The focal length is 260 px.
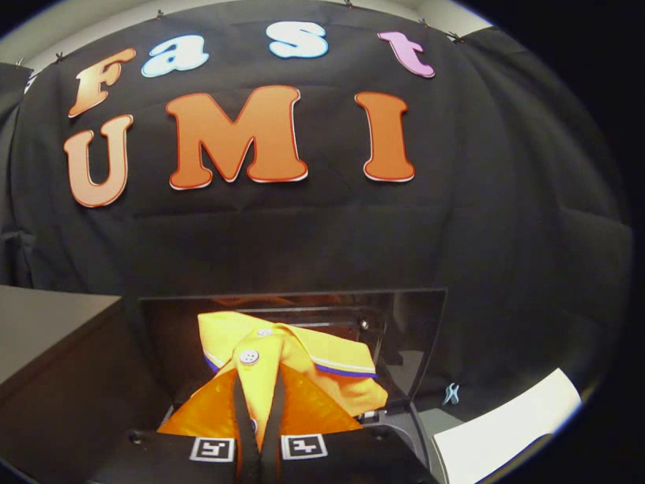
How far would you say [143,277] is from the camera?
62.0cm

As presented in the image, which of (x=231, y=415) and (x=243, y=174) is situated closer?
(x=231, y=415)

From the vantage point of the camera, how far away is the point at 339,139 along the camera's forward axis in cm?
64.1

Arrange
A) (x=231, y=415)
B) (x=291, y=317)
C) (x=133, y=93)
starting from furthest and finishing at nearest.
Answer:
(x=133, y=93) → (x=291, y=317) → (x=231, y=415)

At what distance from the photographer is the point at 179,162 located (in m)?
0.574

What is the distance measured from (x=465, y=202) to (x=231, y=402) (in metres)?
0.875

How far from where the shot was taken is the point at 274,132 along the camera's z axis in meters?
0.606

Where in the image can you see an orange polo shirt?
[324,359]

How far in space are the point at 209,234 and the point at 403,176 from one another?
57.7cm

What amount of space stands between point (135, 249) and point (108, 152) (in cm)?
37.6

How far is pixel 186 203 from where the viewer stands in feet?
1.974

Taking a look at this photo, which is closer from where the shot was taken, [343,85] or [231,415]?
[231,415]

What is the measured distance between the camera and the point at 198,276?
647 millimetres

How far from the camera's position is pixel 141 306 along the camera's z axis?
0.805ft

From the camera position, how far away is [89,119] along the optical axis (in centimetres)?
47.7

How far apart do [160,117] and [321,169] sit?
1.635 ft

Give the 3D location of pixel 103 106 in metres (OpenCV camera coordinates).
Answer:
(-0.667, -0.556, 0.480)

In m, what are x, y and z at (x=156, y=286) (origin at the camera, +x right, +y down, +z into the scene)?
(-0.491, 0.152, 0.633)
